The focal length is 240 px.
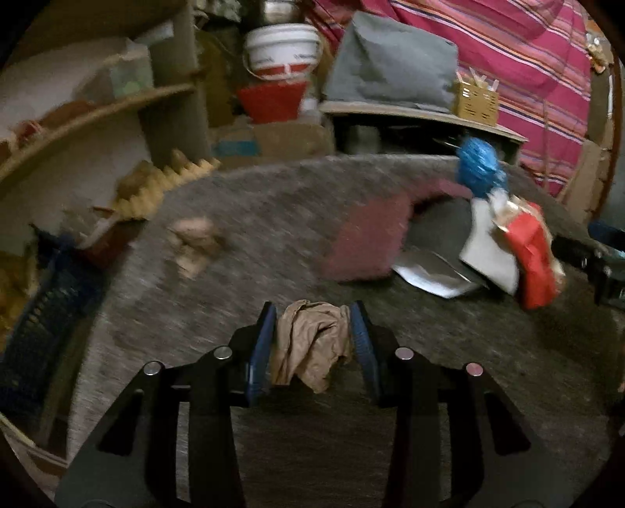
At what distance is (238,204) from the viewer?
0.297 meters

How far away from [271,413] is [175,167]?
0.722m

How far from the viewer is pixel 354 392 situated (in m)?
0.126

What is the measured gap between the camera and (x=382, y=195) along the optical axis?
30.0 cm

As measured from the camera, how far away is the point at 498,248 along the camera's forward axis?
0.144 metres

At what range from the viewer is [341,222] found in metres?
0.261

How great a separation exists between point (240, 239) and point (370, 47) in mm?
803

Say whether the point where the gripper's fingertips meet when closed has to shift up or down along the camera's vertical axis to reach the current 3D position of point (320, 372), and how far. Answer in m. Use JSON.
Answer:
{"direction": "down", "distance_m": 0.026}

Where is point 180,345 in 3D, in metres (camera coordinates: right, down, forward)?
(-0.100, 0.072, 0.153)

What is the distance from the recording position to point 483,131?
0.667 meters

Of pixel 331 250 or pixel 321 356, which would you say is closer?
pixel 321 356

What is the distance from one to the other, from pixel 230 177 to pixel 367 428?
14.41 inches

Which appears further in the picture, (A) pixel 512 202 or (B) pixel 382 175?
(B) pixel 382 175

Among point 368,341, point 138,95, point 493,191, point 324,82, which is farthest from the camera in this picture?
point 324,82

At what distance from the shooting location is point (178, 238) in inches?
7.39

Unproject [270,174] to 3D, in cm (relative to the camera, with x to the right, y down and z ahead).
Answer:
(-6.4, -11.3, 34.9)

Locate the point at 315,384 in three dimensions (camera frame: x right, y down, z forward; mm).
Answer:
(1, 69, 110)

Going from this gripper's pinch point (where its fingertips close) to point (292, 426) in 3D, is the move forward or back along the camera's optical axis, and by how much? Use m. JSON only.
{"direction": "back", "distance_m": 0.020}

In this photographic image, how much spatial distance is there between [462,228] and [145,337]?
0.884ft

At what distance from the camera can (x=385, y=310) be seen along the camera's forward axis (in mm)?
171

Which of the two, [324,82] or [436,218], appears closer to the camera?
[436,218]

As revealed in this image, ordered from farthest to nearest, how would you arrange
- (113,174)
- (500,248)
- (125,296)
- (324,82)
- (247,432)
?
1. (324,82)
2. (113,174)
3. (125,296)
4. (500,248)
5. (247,432)

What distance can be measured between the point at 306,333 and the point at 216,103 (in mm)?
862

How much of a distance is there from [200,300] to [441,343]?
192 mm

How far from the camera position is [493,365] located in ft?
0.394

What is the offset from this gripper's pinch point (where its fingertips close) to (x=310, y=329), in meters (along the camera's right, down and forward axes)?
(-0.001, 0.002, -0.023)

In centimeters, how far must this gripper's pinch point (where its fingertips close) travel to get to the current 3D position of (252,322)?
6.2
